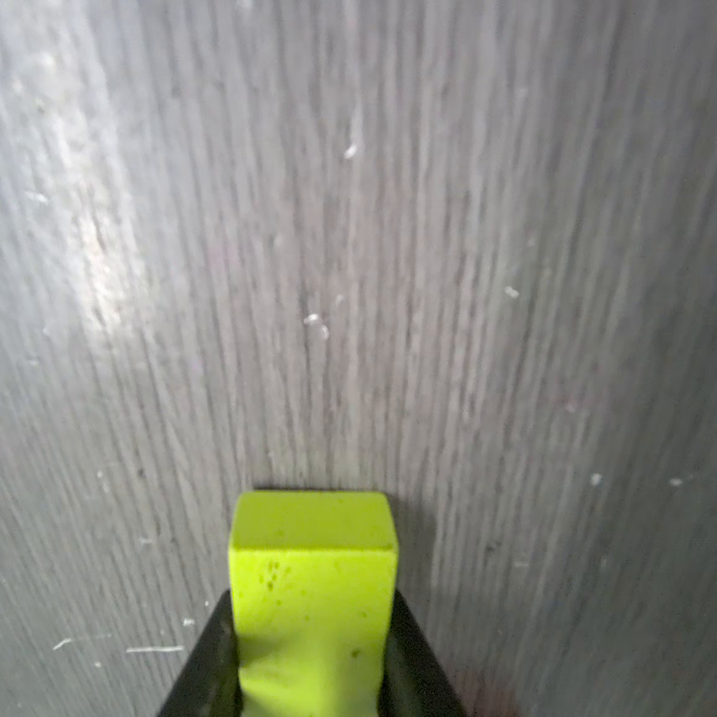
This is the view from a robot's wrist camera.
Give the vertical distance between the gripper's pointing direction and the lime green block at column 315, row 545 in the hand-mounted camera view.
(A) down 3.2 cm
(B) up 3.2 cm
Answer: (B) up 3.2 cm
